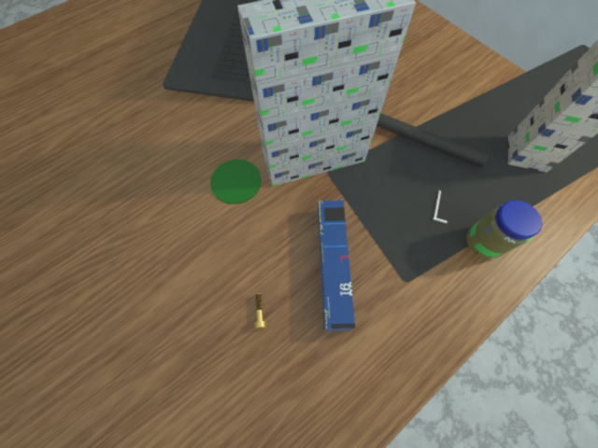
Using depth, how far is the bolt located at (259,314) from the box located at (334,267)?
13.3 centimetres.
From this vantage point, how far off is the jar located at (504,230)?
44.5 centimetres.
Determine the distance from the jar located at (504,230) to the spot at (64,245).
68.7 centimetres.
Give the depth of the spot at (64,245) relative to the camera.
53.7 centimetres.
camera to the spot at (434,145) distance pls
59.4 centimetres.
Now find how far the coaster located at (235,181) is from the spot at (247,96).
19.6 centimetres.
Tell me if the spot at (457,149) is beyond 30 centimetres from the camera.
Yes.
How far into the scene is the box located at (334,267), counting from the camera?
48.0 centimetres.
